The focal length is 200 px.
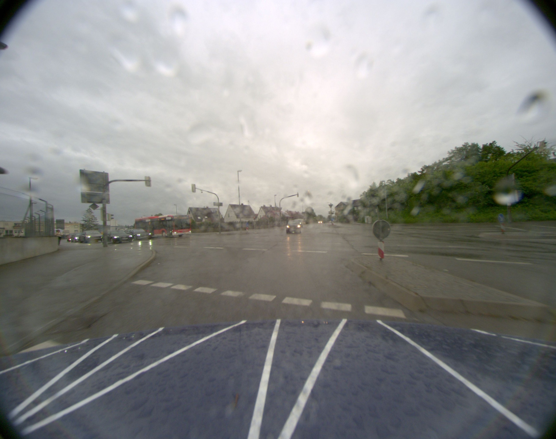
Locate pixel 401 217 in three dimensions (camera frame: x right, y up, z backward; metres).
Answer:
(21.64, 0.74, -34.50)

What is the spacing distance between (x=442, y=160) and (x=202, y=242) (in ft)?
151

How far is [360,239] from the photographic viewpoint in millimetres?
14077

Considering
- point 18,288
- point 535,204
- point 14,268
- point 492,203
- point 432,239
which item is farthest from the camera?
point 492,203

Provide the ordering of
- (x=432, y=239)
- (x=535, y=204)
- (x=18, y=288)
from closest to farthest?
(x=18, y=288) < (x=432, y=239) < (x=535, y=204)

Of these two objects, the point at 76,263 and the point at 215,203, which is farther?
the point at 215,203

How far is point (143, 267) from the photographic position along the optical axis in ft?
23.2

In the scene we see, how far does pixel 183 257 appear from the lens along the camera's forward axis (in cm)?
942

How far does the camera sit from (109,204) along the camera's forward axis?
54.1 feet

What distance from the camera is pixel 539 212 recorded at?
22.3m

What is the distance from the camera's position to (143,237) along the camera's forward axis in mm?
25058

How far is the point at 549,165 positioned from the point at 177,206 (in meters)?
69.4

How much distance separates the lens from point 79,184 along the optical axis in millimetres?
15098

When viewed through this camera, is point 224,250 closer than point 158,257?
No

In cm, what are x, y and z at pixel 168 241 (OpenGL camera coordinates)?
(-1144, -202, -2020)

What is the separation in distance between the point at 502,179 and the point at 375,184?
2219 centimetres

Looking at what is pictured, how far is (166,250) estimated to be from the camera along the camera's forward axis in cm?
1240

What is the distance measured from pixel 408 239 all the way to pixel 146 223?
35.1 m

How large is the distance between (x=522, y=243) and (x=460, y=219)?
1956 cm

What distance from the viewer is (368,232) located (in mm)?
19236

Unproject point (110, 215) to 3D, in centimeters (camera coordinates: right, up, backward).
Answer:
(-1405, 55, -1623)

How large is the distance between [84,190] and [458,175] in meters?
46.0

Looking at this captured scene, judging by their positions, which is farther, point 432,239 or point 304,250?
point 432,239
